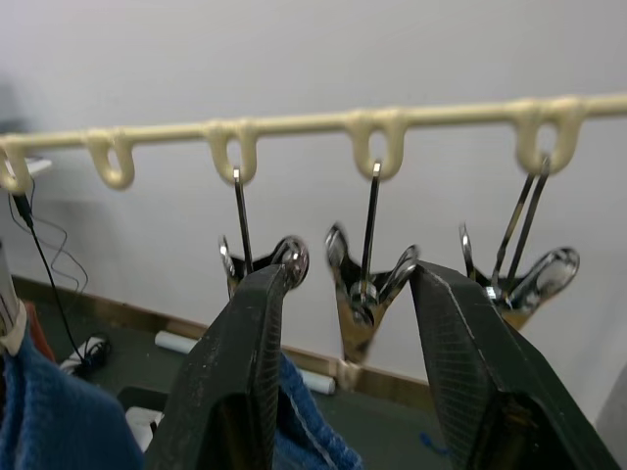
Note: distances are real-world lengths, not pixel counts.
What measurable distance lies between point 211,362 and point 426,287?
54mm

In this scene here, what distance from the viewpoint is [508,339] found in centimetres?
6.7

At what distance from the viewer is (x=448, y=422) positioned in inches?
2.96

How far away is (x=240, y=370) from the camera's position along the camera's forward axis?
0.062 metres

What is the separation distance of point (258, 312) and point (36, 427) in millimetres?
153

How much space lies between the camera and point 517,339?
0.068 metres

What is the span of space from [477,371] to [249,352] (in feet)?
0.128

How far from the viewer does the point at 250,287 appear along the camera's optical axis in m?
0.082

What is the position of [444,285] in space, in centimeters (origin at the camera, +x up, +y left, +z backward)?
(-1.2, -2.8, -8.2)

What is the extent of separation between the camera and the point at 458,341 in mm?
72

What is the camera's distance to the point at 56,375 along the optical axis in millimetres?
178

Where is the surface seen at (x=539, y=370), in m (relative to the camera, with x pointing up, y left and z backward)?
(-0.023, -0.037, -0.063)

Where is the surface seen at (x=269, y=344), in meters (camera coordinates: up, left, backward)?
(-0.022, 0.009, -0.073)

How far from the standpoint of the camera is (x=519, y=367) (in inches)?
2.46

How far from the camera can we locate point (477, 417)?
0.210 feet

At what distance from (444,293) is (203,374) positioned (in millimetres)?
50
